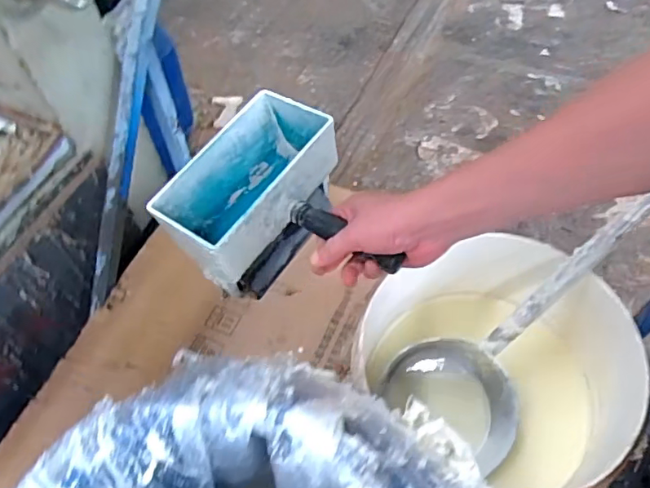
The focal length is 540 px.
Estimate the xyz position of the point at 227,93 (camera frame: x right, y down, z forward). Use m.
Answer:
(-0.322, -0.494, 1.790)

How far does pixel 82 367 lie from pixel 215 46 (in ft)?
4.383

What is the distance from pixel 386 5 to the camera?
6.368ft

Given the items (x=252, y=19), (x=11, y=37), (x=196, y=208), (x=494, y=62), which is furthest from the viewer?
(x=252, y=19)

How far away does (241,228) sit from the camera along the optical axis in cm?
51.5

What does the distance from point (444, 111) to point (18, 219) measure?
1.201 meters

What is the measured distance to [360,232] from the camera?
19.06 inches

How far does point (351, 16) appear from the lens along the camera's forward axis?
193.5cm

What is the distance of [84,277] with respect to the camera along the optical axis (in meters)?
1.080

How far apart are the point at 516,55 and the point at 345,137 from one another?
65.1cm

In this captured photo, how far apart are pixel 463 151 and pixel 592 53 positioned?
2.012 feet

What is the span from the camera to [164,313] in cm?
106.2

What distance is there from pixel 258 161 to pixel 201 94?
127.4 cm

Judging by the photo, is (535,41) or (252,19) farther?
(252,19)

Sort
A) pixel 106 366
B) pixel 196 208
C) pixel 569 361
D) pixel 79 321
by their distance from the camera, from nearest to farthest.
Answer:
pixel 196 208 → pixel 569 361 → pixel 106 366 → pixel 79 321

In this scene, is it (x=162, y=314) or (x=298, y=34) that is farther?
(x=298, y=34)

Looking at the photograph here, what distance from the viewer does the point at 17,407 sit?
1022mm

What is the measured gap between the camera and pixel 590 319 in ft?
2.338

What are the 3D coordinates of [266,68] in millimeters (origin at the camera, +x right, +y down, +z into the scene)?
(-202, -602, 1874)

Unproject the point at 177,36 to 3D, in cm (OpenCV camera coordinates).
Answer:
(-53.7, -75.6, 198.3)

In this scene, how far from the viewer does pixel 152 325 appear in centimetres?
105.4

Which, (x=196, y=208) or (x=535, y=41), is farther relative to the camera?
(x=535, y=41)

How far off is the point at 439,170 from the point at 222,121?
69.1cm
